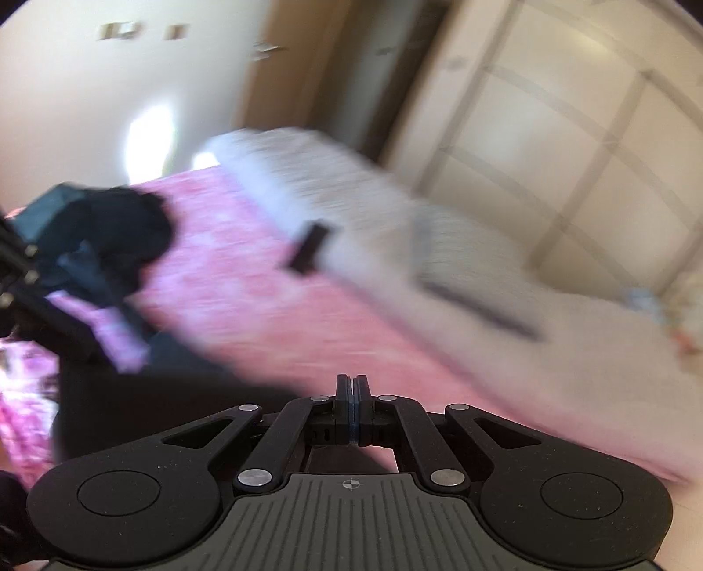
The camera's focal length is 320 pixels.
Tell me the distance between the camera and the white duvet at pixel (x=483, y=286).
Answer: 71.0 centimeters, roughly.
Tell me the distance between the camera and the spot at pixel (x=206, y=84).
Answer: 136.8 centimeters, roughly.
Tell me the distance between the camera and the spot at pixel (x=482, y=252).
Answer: 80.0 centimeters, roughly.
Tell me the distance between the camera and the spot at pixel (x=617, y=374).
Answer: 62.9 centimeters, roughly.
